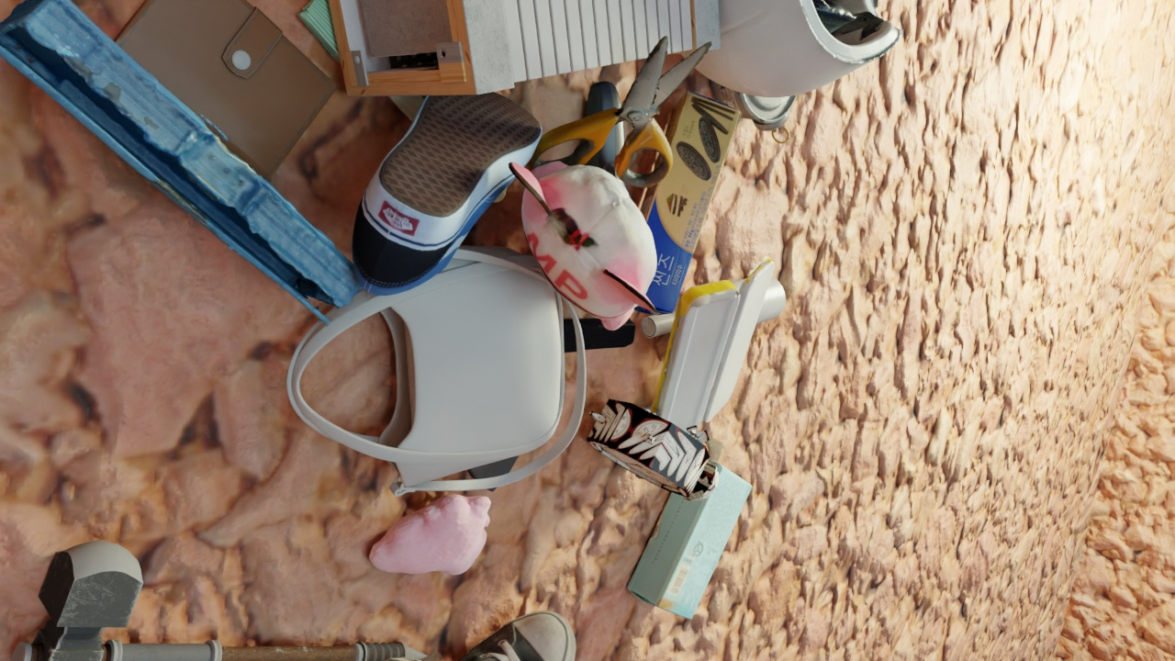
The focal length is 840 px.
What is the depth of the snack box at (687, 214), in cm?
80.7
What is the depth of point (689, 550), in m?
0.930
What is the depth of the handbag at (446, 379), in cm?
65.3
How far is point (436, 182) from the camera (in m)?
0.566
